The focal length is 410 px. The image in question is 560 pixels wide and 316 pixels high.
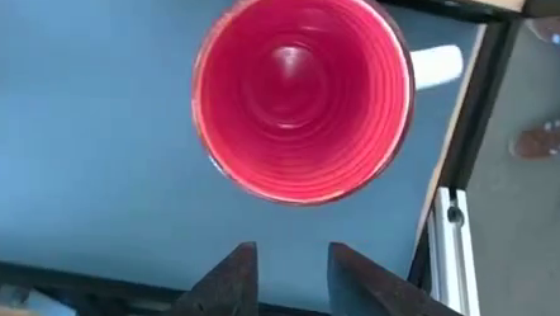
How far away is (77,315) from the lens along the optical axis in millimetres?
268

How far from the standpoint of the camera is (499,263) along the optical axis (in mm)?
1253

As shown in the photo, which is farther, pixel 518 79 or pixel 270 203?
pixel 518 79

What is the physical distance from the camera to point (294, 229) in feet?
0.947

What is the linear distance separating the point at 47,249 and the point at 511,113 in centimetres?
118.0

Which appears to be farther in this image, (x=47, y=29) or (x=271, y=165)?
(x=47, y=29)

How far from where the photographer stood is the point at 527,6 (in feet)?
0.804

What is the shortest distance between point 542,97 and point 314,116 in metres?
1.121

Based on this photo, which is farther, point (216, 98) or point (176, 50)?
point (176, 50)

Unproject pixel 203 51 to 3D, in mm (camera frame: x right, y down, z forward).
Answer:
(-29, -40, 158)

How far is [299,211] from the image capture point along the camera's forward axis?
0.285m

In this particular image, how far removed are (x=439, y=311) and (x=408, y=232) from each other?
9.23 inches

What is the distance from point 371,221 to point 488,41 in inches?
5.29

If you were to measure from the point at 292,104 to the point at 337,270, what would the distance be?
6.71 inches

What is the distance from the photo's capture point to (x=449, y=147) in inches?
11.00

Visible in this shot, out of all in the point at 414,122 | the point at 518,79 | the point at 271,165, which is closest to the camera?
the point at 271,165

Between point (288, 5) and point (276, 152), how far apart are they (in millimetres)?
75

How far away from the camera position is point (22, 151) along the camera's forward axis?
10.49 inches

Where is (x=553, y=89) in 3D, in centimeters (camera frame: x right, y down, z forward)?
(71.7, -17.8, 113.2)

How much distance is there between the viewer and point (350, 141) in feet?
0.671

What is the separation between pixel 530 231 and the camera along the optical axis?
4.041 feet

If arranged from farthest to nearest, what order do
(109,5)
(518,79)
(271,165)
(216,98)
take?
1. (518,79)
2. (109,5)
3. (271,165)
4. (216,98)

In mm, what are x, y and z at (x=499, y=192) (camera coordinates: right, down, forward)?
(623, 100, 1197)
